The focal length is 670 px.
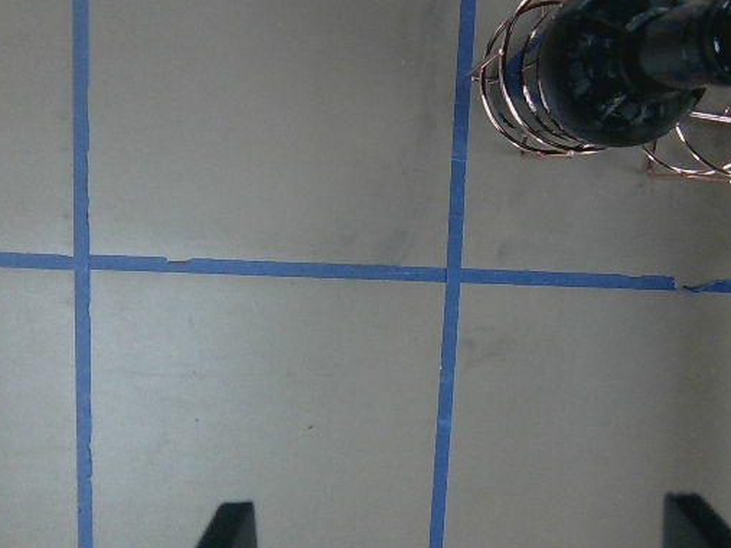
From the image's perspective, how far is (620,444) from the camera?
46.3 centimetres

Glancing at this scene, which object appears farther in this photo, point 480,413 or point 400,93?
point 480,413

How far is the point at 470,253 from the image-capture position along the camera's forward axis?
1.453 feet

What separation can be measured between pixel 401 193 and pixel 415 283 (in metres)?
0.061

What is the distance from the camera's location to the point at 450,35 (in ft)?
1.381

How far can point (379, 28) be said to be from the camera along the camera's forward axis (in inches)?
16.56

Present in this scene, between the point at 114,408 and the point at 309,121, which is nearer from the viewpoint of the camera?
the point at 309,121

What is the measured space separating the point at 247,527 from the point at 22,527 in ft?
1.369

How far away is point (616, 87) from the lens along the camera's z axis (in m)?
0.257

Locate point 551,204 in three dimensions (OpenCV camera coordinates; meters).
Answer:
(0.124, -0.047, 0.437)

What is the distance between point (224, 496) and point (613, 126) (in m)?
0.357

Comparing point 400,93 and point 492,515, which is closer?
point 400,93

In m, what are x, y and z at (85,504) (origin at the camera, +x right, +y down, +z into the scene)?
(-0.191, 0.158, 0.473)

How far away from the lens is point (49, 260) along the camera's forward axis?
446 millimetres

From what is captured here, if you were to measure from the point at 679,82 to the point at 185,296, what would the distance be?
1.091 feet

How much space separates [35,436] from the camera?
466 millimetres

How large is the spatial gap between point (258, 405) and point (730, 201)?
0.349m

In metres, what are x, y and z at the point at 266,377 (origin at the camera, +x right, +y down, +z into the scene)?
(-0.067, 0.070, 0.458)

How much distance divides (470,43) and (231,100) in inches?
6.19

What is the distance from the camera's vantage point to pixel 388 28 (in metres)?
0.421

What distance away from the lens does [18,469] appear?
47.0cm
